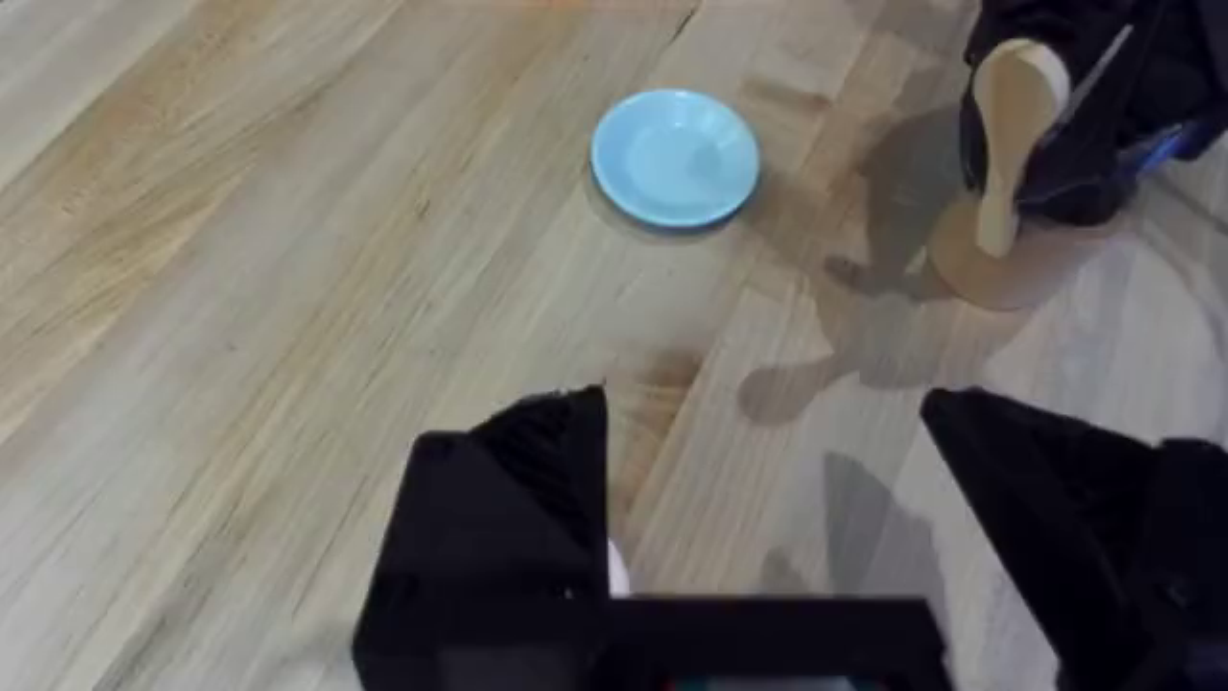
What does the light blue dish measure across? 7.9 centimetres
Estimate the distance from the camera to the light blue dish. 33.9 centimetres
